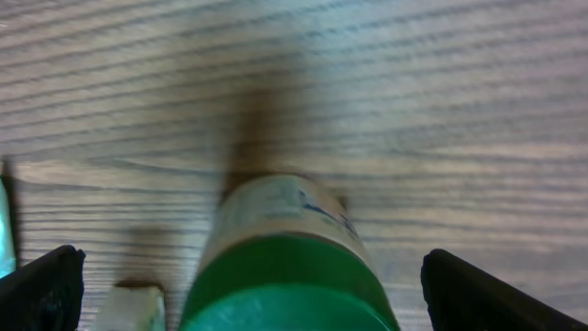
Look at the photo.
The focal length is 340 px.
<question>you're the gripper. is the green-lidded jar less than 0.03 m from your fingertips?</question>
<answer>Yes</answer>
